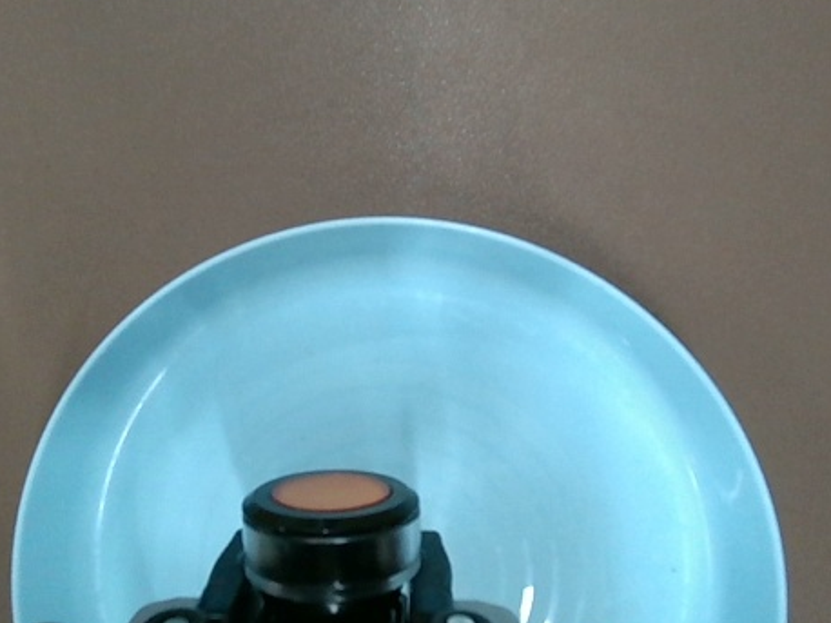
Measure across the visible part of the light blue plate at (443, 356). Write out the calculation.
Real size ≈ 17.0 cm
Edges: (59, 405), (769, 501)
Size in the image = √((769 − 59)² + (501 − 405)²) = 716 px
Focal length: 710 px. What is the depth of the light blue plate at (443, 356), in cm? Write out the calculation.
Distance from the camera = focal length × real size ÷ size in the image = 710 × 17.0 ÷ 716 = 16.9 cm
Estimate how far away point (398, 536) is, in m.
0.125
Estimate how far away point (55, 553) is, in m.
0.179
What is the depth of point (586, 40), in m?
0.175
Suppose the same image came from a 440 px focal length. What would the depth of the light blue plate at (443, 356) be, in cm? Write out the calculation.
Distance from the camera = focal length × real size ÷ size in the image = 440 × 17.0 ÷ 716 = 10.4 cm
